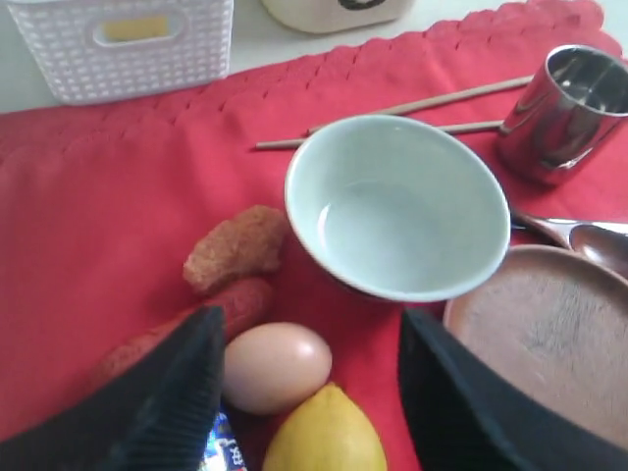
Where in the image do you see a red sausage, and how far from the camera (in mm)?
[247, 300], 254 mm

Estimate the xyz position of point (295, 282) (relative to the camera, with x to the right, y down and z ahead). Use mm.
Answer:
(-10, 41, 291)

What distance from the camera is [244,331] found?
0.25m

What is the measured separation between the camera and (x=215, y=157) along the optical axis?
0.34 meters

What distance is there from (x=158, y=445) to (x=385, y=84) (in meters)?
0.36

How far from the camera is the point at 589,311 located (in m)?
0.30

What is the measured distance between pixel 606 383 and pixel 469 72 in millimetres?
265

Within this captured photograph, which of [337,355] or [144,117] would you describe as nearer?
[337,355]

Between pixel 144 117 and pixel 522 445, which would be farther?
pixel 144 117

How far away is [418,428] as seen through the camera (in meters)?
0.10

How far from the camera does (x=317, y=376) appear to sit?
0.23 metres

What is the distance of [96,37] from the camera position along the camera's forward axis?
1.008ft

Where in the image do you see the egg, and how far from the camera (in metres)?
[276,364], 0.227 metres

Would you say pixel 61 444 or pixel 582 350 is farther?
pixel 582 350

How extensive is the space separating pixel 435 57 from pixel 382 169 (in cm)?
15.9

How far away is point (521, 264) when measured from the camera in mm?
308

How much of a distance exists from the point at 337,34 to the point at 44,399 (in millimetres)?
358

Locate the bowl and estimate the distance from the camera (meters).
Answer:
[397,205], 0.323 meters

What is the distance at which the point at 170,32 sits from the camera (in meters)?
0.33

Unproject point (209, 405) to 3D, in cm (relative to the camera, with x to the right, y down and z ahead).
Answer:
(-2.2, 4.1, 10.5)
